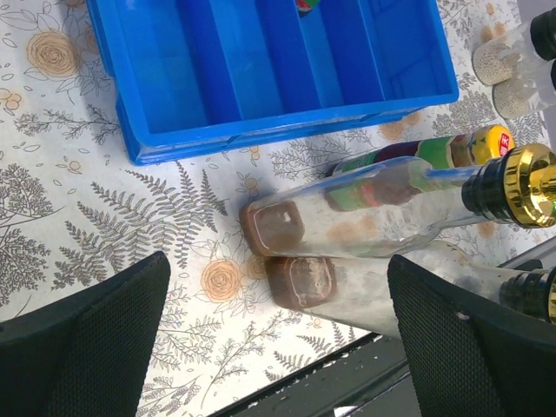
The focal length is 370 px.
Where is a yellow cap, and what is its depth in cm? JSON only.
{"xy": [491, 145], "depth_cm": 25.7}
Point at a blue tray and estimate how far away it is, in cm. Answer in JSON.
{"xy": [261, 86], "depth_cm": 38.6}
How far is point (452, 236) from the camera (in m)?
0.510
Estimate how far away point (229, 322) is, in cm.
35.2
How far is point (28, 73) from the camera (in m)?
0.294
